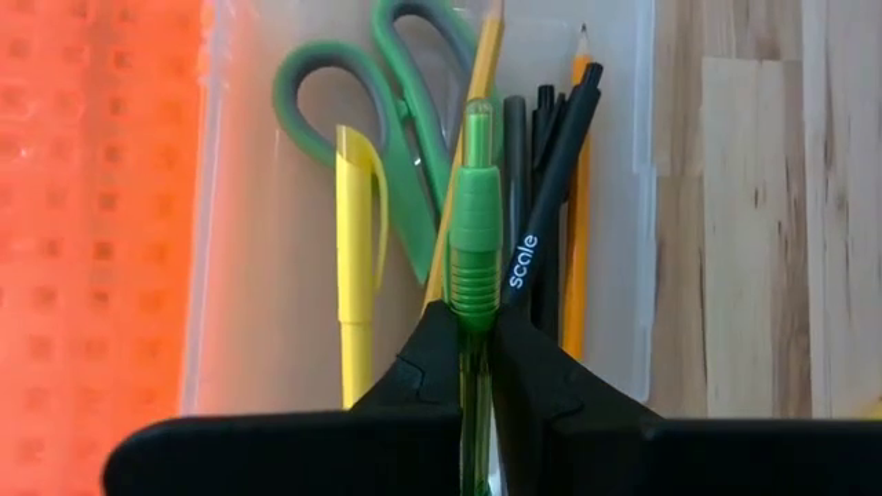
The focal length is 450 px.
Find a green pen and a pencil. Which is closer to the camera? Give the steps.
Green pen: pixel (476, 222), depth ~ 9.2 cm
Pencil: pixel (494, 36), depth ~ 14.4 cm
Compare the depths: 9.2 < 14.4
Closer: green pen
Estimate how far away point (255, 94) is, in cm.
15.8
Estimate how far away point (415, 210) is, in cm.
15.0
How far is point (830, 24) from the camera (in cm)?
18.5
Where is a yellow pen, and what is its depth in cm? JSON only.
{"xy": [360, 166], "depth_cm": 14.1}
